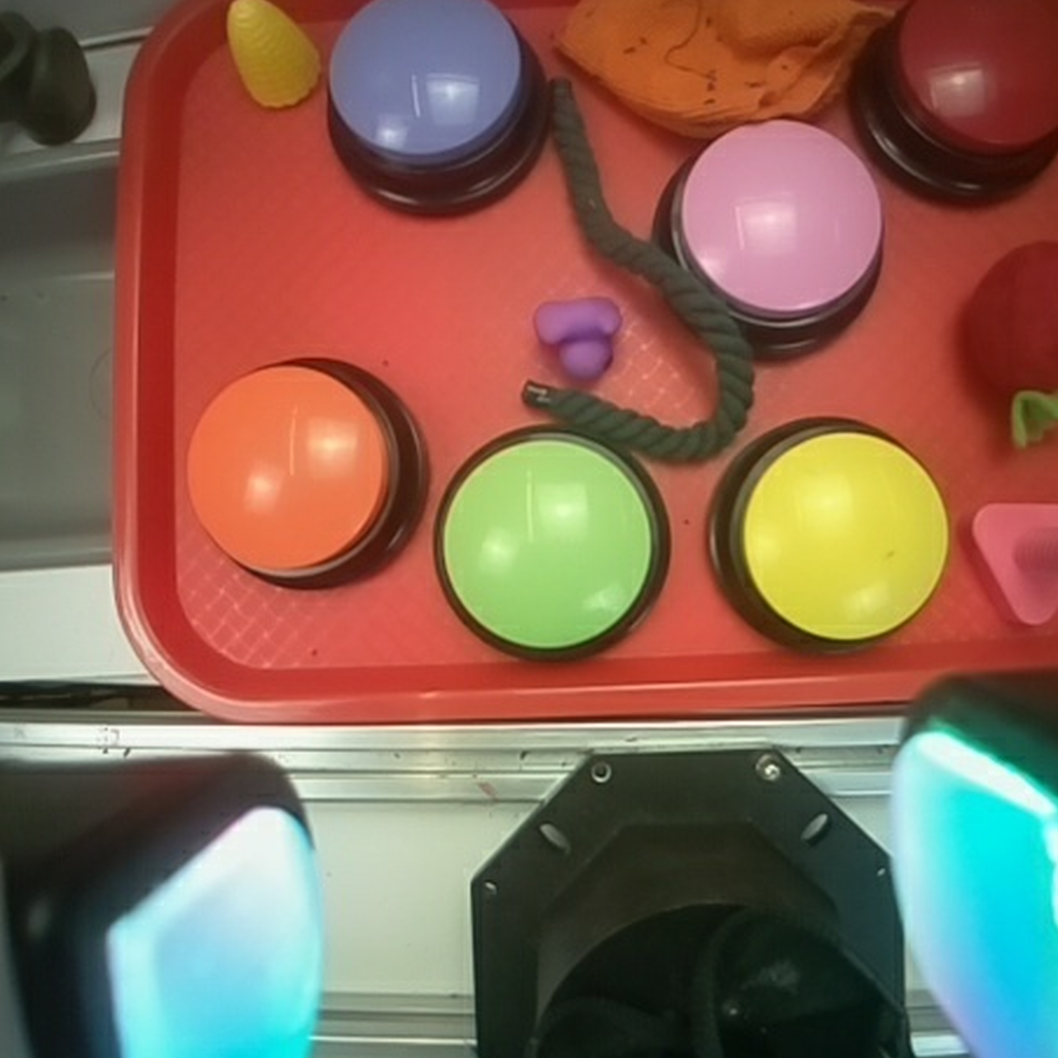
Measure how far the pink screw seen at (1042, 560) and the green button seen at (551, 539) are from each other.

approx. 0.178 metres

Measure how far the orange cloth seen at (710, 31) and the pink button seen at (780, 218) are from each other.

approx. 0.098 metres

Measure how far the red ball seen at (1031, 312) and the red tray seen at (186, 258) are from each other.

approx. 0.320 metres

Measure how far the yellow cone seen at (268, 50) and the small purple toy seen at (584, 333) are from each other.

approx. 0.169 metres

